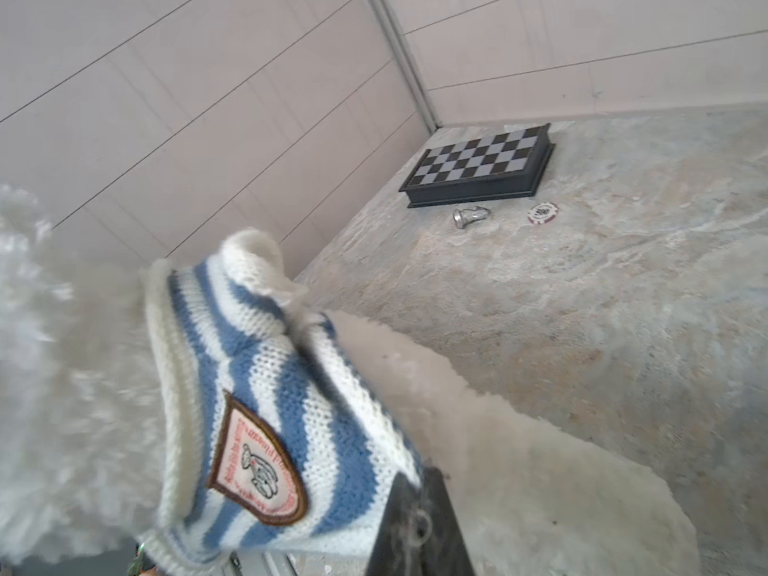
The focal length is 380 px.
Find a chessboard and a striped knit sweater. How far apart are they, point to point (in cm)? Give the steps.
Chessboard: at (485, 168), depth ≈ 61.7 cm
Striped knit sweater: at (286, 446), depth ≈ 10.8 cm
Gap in the image plane ≈ 25.1 cm
Depth gap = 61.7 − 10.8 = 50.9 cm
Total distance = √(gap in the image plane² + depth gap²) = √(25.1² + 50.9²) = 56.8 cm
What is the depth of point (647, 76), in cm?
58.0
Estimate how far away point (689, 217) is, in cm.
42.4
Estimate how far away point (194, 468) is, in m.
0.117
